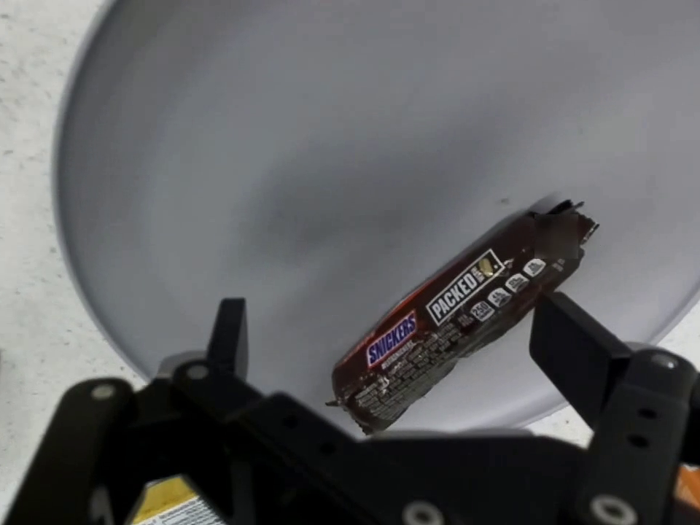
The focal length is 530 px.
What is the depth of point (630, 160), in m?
0.208
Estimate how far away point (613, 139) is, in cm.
20.5
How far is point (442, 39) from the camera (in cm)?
18.4
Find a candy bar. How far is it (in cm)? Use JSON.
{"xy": [460, 314], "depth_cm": 21.6}
